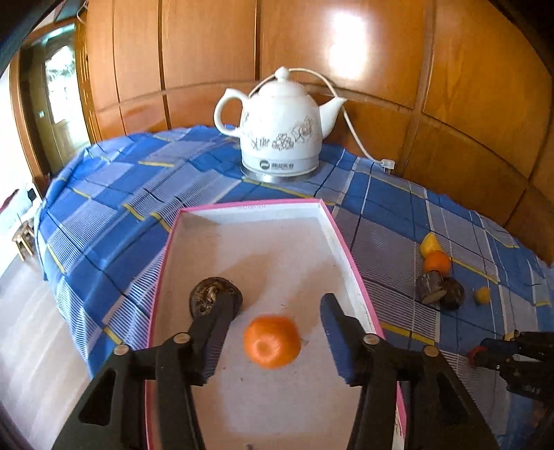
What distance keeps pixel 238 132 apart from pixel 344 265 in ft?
0.94

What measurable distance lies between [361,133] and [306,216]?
0.30 metres

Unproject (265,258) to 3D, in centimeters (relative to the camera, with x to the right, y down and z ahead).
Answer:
(-1.1, 1.8, 23.6)

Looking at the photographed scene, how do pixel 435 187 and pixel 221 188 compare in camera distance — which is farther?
pixel 435 187

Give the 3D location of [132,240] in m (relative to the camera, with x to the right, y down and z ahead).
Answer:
(-0.181, -0.002, 0.226)

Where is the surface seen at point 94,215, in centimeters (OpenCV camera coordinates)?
(-35.1, -5.2, 30.0)

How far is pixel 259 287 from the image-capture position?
21.0cm

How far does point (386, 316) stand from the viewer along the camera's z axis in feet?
0.62

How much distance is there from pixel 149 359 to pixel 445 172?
0.58m

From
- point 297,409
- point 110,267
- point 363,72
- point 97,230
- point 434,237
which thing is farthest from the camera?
point 363,72

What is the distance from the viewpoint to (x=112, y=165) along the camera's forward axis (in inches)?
18.11

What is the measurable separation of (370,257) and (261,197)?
0.18 metres

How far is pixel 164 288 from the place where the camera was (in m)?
0.18

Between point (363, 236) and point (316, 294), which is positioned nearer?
point (316, 294)

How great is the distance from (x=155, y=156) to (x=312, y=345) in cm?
54.8

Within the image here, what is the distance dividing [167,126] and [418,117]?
791 millimetres

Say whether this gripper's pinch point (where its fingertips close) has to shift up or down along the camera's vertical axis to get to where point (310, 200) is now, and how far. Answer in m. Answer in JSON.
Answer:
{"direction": "up", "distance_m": 0.088}

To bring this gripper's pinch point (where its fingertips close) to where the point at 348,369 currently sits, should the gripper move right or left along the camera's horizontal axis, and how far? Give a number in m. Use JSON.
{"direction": "right", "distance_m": 0.025}

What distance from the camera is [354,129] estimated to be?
1.364ft

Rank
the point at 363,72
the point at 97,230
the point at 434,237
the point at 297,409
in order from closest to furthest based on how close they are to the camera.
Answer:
the point at 297,409 < the point at 434,237 < the point at 97,230 < the point at 363,72

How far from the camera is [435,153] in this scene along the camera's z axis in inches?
13.84

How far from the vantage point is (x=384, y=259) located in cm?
24.3

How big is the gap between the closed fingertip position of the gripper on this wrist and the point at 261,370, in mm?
75

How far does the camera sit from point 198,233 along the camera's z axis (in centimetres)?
25.7

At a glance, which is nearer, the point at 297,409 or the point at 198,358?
the point at 198,358

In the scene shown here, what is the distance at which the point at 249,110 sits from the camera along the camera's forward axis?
298 mm

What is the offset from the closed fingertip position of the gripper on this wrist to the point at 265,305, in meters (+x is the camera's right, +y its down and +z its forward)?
(-0.009, 0.026, 0.065)
